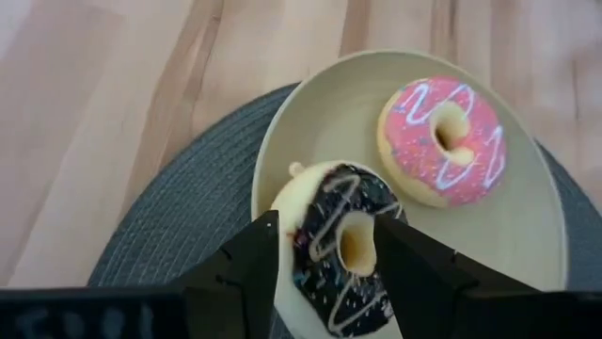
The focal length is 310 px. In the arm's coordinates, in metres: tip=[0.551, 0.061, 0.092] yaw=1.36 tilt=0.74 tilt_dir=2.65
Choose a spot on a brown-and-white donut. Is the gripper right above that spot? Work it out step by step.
Brown-and-white donut: at (343, 250)
Spot straight below the gripper: (319, 232)
Error right in the image ≈ 0.015 m
Error up in the image ≈ -0.005 m
Image right, in the arm's axes = (cos(yaw), sin(yaw)) = (cos(1.36), sin(1.36)) = (0.209, 0.978)
Image up, in the arm's axes = (-sin(yaw), cos(yaw)) = (-0.978, 0.209)
Move = error right * image right + error up * image up = 0.015 * (0.209, 0.978) + (-0.005) * (-0.978, 0.209) = (0.008, 0.014) m
New position = tip + move = (0.551, 0.061) + (0.008, 0.014) = (0.559, 0.075) m
Distance to move = sqrt(0.008^2 + 0.014^2) = 0.016 m
Lined up (within 0.02 m)? 0.016 < 0.02, so yes
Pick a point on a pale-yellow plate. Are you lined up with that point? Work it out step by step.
Pale-yellow plate: at (310, 122)
Spot straight below the gripper: (319, 232)
Error right in the image ≈ 0.005 m (as if seen from straight overhead; perspective puts the point's pixel left of the landing spot)
Error up in the image ≈ 0.067 m
Image right, in the arm's axes = (cos(yaw), sin(yaw)) = (cos(1.36), sin(1.36)) = (0.209, 0.978)
Image up, in the arm's axes = (-sin(yaw), cos(yaw)) = (-0.978, 0.209)
Move = error right * image right + error up * image up = 0.005 * (0.209, 0.978) + 0.067 * (-0.978, 0.209) = (-0.064, 0.019) m
New position = tip + move = (0.551, 0.061) + (-0.064, 0.019) = (0.487, 0.080) m
Distance to move = sqrt((-0.064)^2 + 0.019^2) = 0.067 m
Lined up (within 0.02 m)? 0.067 >= 0.02, so no
